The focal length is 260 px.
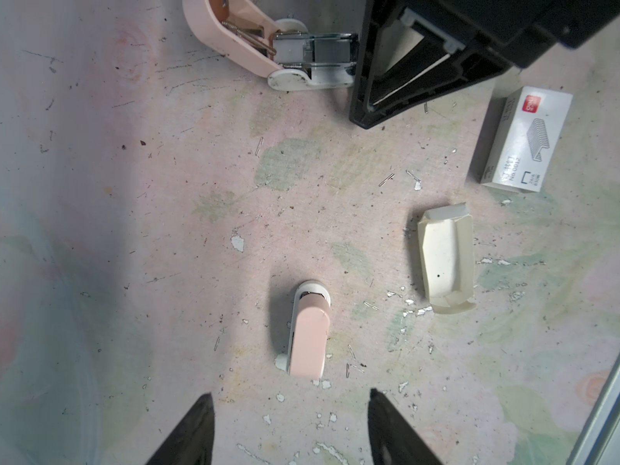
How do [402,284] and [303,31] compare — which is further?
[402,284]

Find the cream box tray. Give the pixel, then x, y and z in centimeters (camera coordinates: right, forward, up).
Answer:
(447, 258), at (9.7, 19.4, -1.8)

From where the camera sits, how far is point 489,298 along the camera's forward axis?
8.21 inches

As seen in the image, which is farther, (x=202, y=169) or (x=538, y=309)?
(x=538, y=309)

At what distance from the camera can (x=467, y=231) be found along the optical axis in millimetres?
189

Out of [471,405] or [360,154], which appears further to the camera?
[471,405]

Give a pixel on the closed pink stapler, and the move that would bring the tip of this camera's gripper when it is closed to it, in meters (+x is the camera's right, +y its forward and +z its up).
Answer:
[309, 332], offset (0.007, 0.086, -0.007)

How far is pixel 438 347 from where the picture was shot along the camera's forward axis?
212 mm

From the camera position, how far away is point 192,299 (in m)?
0.200

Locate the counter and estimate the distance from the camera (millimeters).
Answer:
(129, 181), 189 millimeters

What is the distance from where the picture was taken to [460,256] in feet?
0.626

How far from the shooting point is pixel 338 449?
219mm

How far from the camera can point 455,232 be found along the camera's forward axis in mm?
189

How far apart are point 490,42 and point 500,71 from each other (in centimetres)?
2.1

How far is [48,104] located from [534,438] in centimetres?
45.5

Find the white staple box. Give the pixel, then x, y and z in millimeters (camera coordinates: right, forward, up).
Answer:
(523, 138), at (132, 178, 53)

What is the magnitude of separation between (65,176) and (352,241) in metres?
0.220

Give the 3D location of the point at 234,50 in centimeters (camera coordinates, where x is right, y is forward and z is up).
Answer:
(-4.4, 15.2, 9.5)

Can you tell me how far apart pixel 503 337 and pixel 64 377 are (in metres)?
0.368

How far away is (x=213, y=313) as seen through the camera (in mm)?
202

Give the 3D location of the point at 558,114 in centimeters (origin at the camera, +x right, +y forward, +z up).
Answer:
(14.9, 17.7, 6.6)
